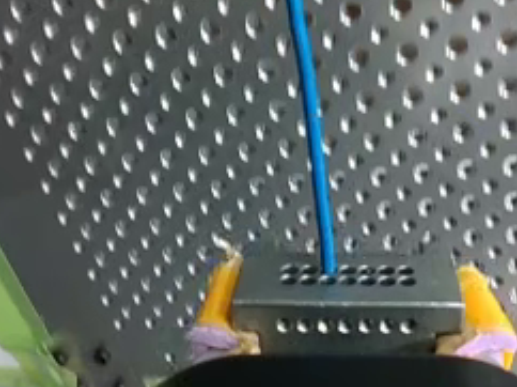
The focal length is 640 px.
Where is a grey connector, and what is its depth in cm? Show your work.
Pixel: (345, 287)
Edges: (236, 297), (460, 297)
Span in pixels = 460 − 236 = 224 px
Actual span ≈ 4.1 cm
Depth = focal length × actual span / span in pixels = 640 × 4.1 / 224 = 11.7 cm
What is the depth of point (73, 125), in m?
0.308
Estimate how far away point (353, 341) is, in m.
0.117
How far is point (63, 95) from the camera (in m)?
0.300
